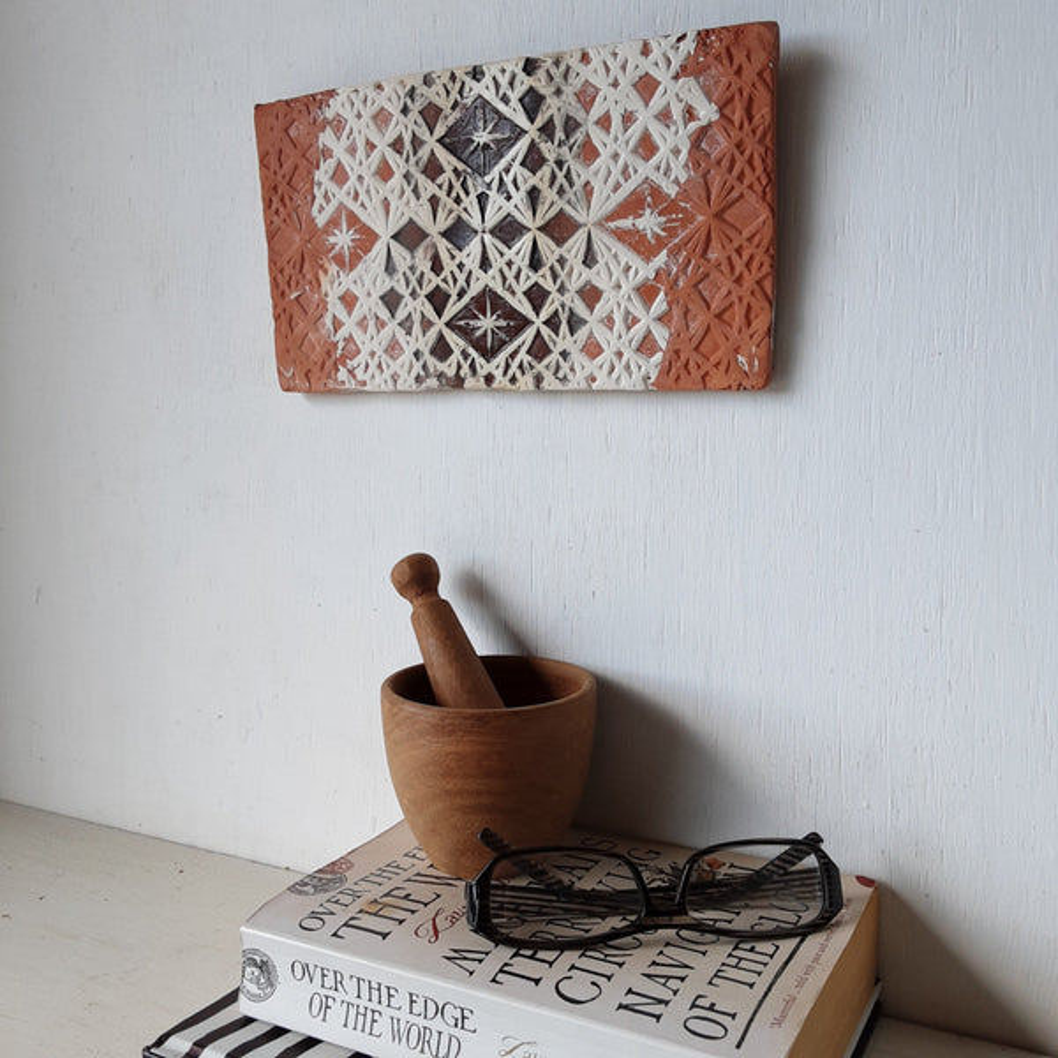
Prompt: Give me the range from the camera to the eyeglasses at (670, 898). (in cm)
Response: 64.2 centimetres or so.

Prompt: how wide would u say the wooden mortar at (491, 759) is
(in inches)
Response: 3.3 inches or so.

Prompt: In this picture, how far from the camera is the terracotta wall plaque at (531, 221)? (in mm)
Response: I'd say 681 millimetres.

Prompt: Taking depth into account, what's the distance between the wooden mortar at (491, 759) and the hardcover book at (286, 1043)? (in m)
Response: They're about 0.127 metres apart.

